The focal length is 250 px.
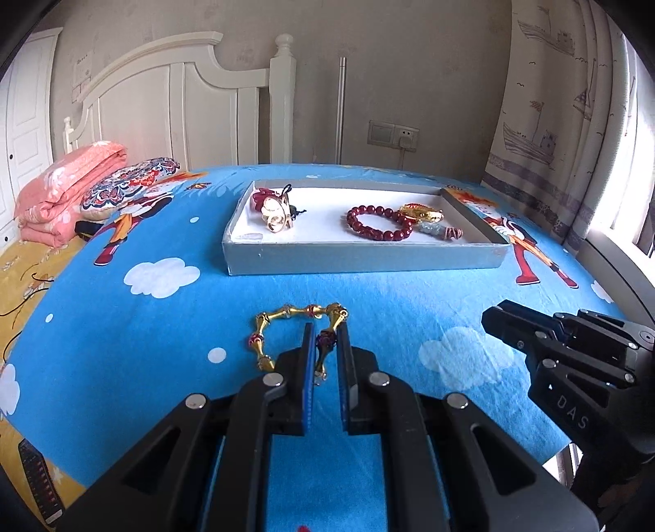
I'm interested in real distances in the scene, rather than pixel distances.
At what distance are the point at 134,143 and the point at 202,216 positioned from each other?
1004 mm

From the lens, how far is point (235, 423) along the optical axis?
54mm

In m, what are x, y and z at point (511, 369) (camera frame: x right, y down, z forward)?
(0.138, 0.074, 0.140)

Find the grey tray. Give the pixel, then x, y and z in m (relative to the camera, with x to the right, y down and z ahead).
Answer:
(364, 258), at (0.032, -0.009, 0.212)

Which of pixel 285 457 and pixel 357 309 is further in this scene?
pixel 357 309

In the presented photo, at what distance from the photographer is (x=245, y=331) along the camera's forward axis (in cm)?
16.4

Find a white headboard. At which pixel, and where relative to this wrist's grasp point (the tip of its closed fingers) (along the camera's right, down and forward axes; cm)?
[184,111], offset (-55.0, -64.9, 59.2)

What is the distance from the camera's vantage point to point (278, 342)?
0.159 metres

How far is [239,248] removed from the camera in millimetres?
192

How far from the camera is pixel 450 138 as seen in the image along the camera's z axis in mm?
733

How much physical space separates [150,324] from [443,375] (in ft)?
0.705

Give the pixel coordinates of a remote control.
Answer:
[39, 479]

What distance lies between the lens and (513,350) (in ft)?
0.504

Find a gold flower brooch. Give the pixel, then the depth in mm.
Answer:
[274, 209], 264 mm

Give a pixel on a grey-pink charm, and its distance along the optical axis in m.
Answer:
(440, 230), 0.277 m

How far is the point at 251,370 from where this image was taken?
0.459 feet

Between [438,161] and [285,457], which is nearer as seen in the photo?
[285,457]

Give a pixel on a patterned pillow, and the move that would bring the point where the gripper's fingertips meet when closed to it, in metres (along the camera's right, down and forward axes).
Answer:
(131, 184), offset (-0.534, -0.266, 0.379)

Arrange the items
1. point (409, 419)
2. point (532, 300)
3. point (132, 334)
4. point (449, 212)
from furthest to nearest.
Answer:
point (449, 212)
point (532, 300)
point (132, 334)
point (409, 419)

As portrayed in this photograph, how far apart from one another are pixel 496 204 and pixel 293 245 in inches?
19.47

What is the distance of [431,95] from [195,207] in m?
0.816

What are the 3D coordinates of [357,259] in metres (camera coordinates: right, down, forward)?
(0.026, -0.009, 0.212)

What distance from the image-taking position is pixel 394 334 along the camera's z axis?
16.9cm
